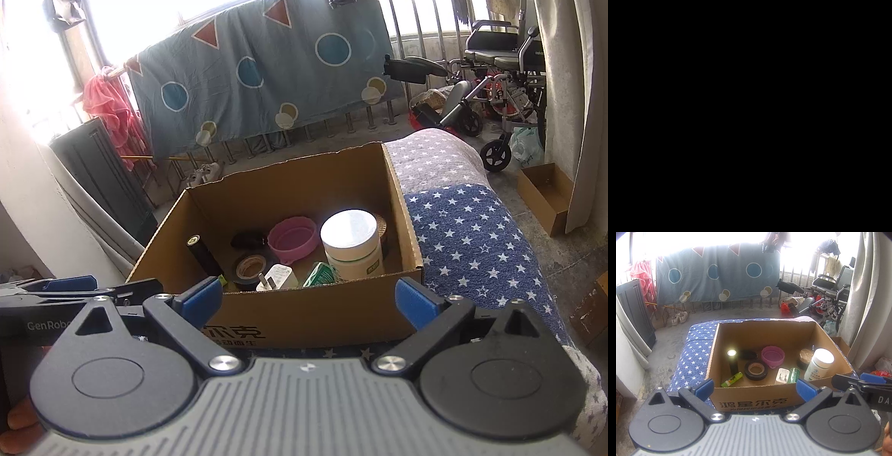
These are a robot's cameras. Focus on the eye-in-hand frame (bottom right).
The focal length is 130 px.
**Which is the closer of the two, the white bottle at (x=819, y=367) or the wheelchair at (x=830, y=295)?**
The white bottle

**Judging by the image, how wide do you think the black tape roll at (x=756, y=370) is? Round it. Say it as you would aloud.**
Seven centimetres

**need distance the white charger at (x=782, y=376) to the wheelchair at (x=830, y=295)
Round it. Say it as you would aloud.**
One hundred thirty-one centimetres

